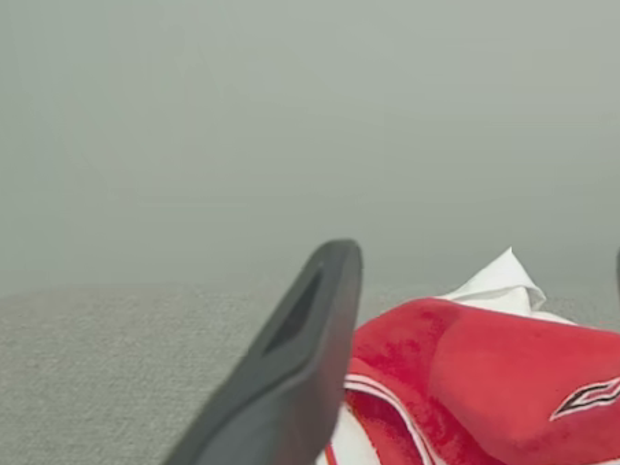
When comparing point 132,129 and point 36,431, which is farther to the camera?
point 132,129

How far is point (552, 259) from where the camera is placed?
0.67m

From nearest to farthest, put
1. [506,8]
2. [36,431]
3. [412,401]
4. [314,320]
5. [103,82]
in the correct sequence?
[314,320] < [412,401] < [36,431] < [506,8] < [103,82]

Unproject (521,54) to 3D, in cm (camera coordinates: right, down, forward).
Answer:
(18.9, -16.4, 58.9)

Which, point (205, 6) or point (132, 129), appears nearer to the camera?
point (205, 6)

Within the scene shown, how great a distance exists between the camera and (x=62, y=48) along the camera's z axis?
28.42 inches

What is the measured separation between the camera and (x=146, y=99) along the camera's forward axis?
722 millimetres

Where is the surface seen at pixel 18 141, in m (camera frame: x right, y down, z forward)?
(-0.286, -0.093, 0.787)

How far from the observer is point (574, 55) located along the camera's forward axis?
0.57 metres

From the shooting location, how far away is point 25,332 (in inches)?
17.46

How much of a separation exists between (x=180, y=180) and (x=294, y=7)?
0.22 meters

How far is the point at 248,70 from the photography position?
0.68 meters

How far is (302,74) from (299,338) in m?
0.60

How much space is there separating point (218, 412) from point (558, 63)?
0.58 meters

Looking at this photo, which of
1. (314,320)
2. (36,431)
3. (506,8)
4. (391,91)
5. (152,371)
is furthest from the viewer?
(391,91)

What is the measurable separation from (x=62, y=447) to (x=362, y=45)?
0.43 m

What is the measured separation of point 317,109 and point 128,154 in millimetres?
206

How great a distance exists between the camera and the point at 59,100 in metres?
0.75

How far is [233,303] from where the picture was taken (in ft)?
1.44

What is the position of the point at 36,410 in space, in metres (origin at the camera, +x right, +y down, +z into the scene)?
(-0.123, 0.083, 0.362)

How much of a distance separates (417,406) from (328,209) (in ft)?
1.46

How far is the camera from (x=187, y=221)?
0.78 m
